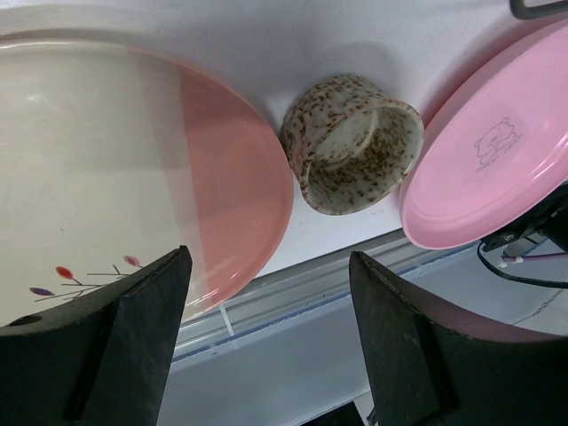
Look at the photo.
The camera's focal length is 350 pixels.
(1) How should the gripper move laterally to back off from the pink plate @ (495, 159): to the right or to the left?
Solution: left
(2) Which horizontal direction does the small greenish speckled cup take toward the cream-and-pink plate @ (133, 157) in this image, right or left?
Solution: left
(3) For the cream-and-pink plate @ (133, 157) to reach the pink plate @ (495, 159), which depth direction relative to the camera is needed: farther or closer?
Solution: farther
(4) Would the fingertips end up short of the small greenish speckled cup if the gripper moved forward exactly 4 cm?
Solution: yes
